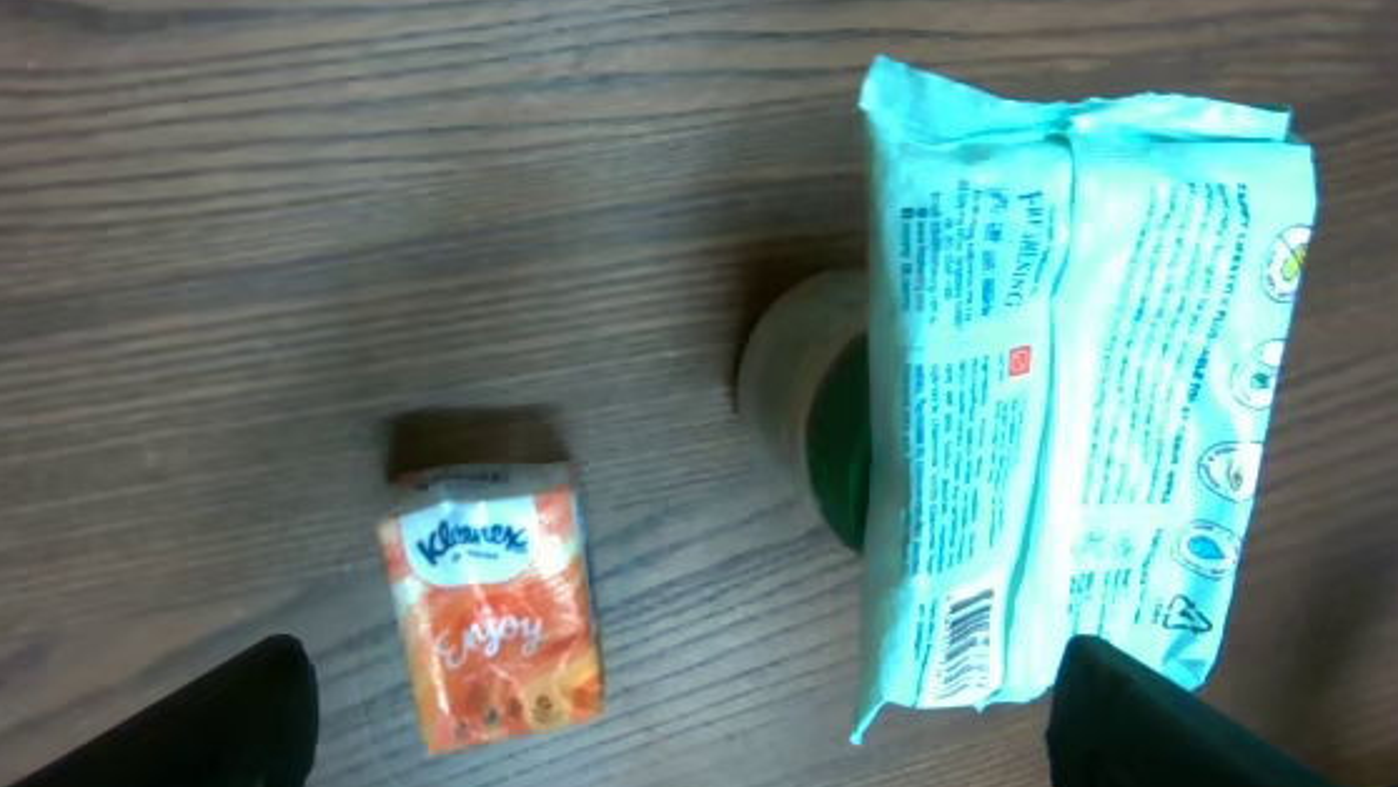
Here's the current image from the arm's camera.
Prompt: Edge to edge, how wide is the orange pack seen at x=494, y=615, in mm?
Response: 50 millimeters

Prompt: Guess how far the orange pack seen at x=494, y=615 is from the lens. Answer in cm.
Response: 22 centimeters

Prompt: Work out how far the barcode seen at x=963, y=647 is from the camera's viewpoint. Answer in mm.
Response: 148 millimeters

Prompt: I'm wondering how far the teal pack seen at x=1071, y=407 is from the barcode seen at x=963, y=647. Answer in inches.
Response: 2 inches

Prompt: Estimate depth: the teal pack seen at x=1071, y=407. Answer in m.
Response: 0.14 meters

